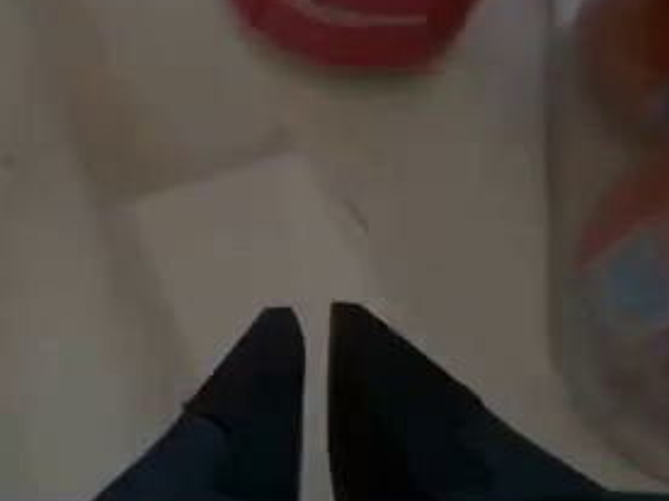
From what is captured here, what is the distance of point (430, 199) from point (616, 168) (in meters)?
0.048

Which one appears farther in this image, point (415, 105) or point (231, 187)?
point (415, 105)

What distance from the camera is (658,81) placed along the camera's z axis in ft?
0.614

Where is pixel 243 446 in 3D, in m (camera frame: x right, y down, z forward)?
(-0.008, 0.016, 0.066)

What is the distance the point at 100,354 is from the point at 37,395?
1.4cm

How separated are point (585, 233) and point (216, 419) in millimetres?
134

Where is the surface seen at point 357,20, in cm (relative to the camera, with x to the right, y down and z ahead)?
(0.5, -5.1, 17.2)

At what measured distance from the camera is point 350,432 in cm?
8.3

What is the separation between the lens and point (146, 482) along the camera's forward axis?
0.060 metres

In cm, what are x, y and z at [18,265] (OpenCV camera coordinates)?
(-6.4, 0.3, 15.4)

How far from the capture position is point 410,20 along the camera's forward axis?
175mm

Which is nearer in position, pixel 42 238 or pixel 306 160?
pixel 42 238

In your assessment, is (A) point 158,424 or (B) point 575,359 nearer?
(A) point 158,424

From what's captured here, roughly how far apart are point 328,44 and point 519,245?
2.45 inches

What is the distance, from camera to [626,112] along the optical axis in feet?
0.662

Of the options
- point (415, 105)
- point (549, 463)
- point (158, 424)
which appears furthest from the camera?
point (415, 105)

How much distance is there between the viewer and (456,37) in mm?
206

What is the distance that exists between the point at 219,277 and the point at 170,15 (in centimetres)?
7.2

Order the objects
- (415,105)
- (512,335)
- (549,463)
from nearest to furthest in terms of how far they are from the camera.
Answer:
(549,463)
(512,335)
(415,105)

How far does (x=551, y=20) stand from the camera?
8.48 inches

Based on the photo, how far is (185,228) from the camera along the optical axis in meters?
0.166

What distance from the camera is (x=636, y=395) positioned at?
169mm

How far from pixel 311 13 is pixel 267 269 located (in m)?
0.058
